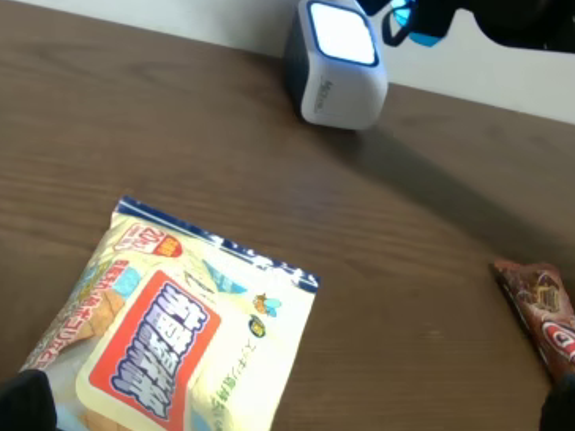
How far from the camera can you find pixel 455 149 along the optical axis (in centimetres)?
58.6

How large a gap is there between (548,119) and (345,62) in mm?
440

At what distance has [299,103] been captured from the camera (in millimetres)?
511

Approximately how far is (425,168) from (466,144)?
112 millimetres

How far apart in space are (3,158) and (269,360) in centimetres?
22.9

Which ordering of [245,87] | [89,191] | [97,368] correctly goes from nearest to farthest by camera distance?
[97,368] < [89,191] < [245,87]

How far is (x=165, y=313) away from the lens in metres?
0.238

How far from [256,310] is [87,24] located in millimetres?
404

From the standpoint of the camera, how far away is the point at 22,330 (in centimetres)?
25.7

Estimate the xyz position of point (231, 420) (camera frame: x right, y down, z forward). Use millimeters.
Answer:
(-25, 92, 228)

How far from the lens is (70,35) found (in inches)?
20.05

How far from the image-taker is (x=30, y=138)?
37.2cm

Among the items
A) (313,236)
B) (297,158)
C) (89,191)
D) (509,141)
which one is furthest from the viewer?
(509,141)

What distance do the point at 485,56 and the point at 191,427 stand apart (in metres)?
0.640

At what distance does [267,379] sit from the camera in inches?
10.27

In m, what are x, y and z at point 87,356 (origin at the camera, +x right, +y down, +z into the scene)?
(-0.076, 0.053, 0.194)

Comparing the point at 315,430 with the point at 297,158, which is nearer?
the point at 315,430

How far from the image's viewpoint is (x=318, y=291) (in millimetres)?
343

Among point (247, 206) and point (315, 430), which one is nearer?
point (315, 430)

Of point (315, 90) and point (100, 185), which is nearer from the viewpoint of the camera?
point (100, 185)

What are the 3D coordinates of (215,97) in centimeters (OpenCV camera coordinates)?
(-7.0, -11.5, 50.2)

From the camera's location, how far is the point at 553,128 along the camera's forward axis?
2.462 feet

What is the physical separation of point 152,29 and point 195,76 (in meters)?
0.103
